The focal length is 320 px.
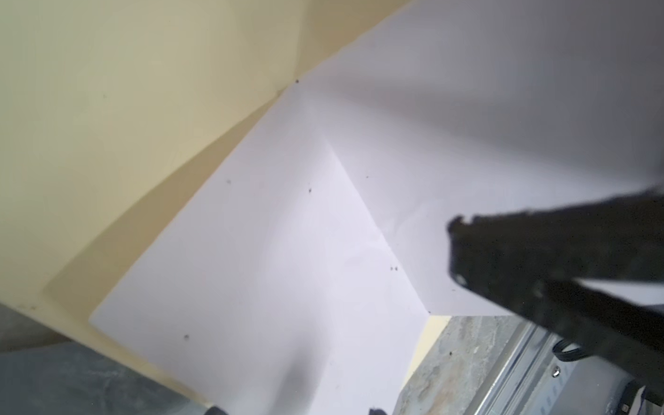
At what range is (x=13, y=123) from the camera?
6.5cm

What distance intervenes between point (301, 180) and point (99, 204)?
60mm

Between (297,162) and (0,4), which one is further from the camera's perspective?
(297,162)

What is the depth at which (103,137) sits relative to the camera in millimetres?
75

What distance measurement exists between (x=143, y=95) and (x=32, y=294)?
2.14 inches

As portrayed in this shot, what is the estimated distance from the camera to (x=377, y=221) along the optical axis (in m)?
0.13

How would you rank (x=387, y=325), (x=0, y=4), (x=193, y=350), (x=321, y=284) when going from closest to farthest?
(x=0, y=4), (x=193, y=350), (x=321, y=284), (x=387, y=325)

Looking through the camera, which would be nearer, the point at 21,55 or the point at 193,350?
the point at 21,55

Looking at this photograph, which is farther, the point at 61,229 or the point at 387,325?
the point at 387,325

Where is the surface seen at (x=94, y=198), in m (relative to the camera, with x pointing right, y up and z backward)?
(-0.061, 0.002, -0.076)

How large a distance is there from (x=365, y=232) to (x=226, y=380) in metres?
0.07

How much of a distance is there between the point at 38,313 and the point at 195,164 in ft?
0.17

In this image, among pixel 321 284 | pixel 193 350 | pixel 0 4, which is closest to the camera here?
pixel 0 4

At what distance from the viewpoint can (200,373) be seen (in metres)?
0.10

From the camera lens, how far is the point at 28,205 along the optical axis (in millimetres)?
68

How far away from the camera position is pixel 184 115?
0.09 m

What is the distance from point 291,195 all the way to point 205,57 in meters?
0.05

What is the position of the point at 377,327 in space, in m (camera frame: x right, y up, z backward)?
(0.019, -0.050, -0.138)

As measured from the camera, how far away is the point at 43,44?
0.07 meters

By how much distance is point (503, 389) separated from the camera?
24.6 centimetres

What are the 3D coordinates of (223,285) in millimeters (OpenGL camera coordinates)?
(-36, -24, -98)

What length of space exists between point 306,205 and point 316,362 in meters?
0.06

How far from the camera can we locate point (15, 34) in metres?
0.06
